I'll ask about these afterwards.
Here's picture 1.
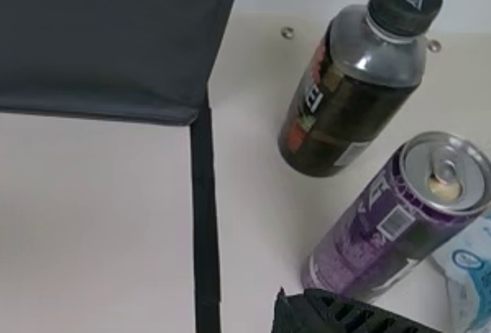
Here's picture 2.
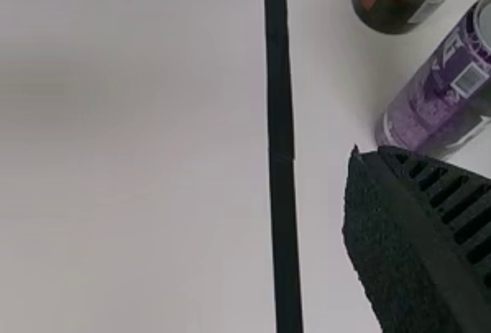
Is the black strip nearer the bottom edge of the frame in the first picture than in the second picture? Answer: Yes.
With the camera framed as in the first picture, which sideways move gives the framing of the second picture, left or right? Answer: Left.
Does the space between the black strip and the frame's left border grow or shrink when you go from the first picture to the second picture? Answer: Grow.
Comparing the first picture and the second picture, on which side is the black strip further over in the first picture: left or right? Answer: Left.
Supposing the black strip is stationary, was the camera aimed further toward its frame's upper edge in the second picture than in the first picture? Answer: No.
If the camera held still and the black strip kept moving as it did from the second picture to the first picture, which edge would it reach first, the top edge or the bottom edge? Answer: The bottom edge.
